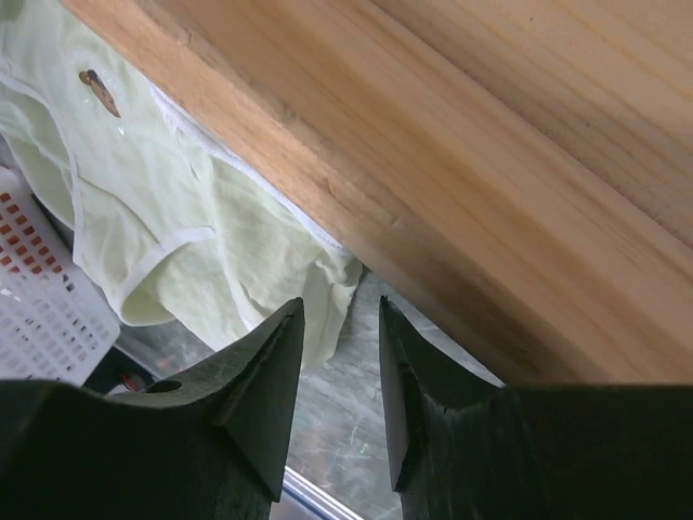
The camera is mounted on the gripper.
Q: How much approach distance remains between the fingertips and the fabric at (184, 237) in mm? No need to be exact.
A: around 67 mm
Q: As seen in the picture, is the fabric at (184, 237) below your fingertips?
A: no
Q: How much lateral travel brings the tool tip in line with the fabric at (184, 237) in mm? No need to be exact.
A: 84 mm to the left
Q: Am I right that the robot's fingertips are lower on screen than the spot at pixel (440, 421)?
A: no
